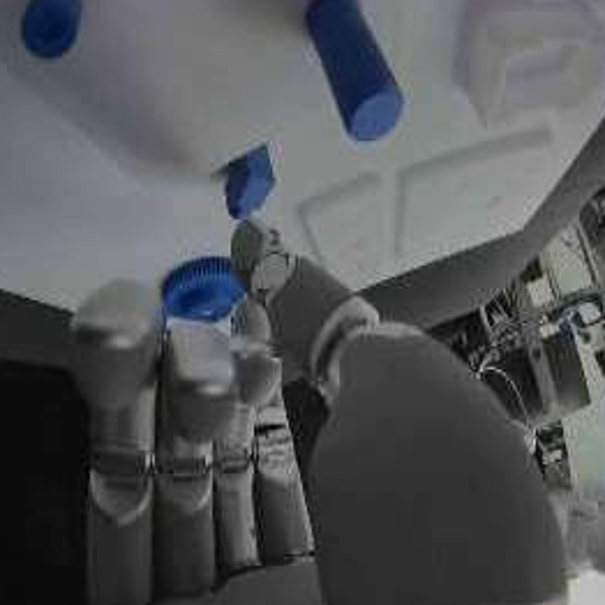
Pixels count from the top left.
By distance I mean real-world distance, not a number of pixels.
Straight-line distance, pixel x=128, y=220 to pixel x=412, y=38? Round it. 0.15 m.
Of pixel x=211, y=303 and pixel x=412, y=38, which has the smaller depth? Pixel x=412, y=38.
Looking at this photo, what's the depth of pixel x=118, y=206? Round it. 0.14 m.
